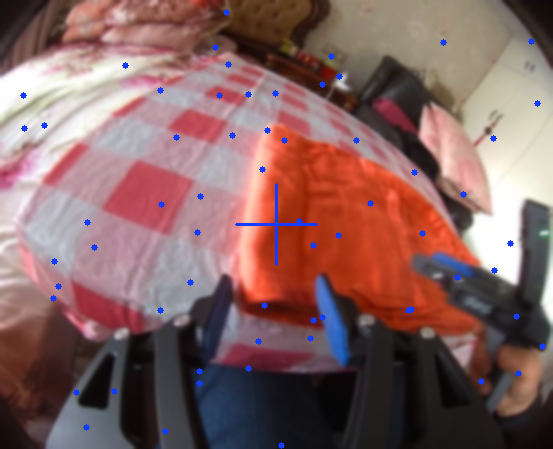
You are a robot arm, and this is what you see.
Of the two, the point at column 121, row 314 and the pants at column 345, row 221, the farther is the pants at column 345, row 221.
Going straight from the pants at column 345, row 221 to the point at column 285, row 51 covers 1.358 m.
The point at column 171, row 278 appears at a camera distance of 0.116 m.
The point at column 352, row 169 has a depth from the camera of 0.253 m.
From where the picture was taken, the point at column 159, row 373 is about 0.047 m away.
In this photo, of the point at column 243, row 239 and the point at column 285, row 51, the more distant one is the point at column 285, row 51.
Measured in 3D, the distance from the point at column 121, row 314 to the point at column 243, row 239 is 0.098 m.
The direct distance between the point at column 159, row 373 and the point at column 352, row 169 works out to 0.272 m.
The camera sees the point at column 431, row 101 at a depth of 0.868 m.
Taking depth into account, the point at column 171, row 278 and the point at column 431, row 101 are 1.490 m apart.
